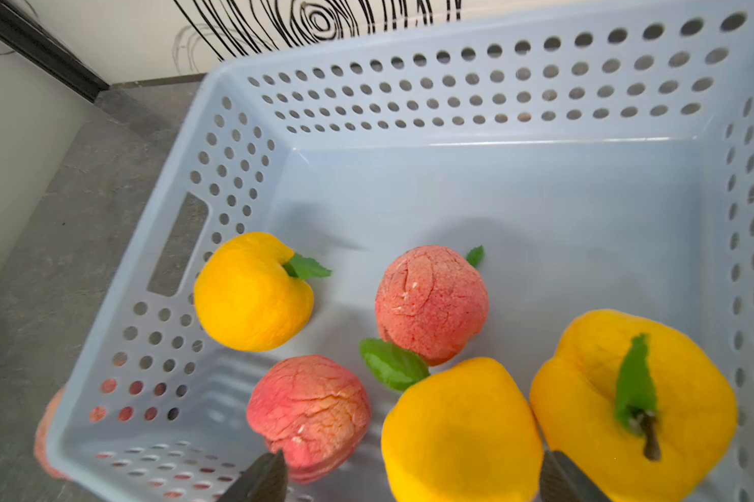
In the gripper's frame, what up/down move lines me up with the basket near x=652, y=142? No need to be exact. Move the gripper 6cm up.
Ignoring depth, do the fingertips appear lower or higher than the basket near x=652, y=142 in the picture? The fingertips are lower in the picture.
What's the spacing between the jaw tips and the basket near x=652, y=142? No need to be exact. The gap is 22cm.
